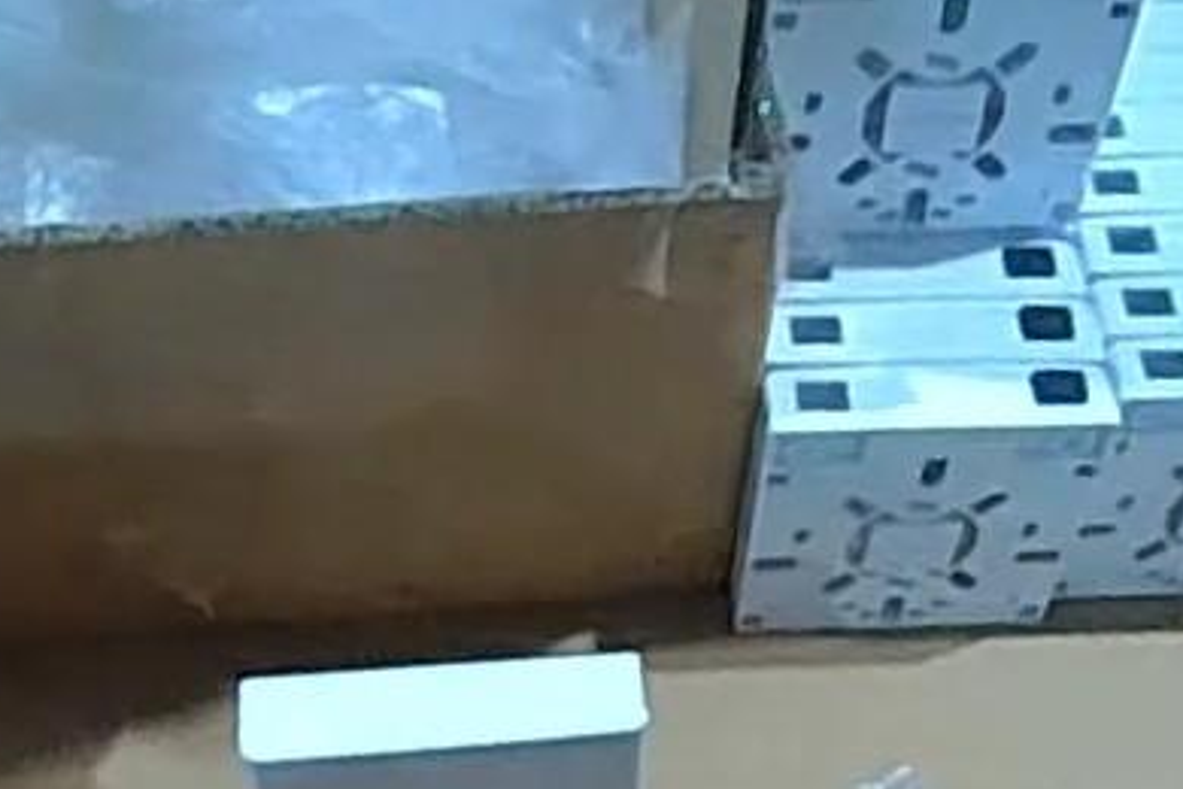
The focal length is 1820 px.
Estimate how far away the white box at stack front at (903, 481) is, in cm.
47.6
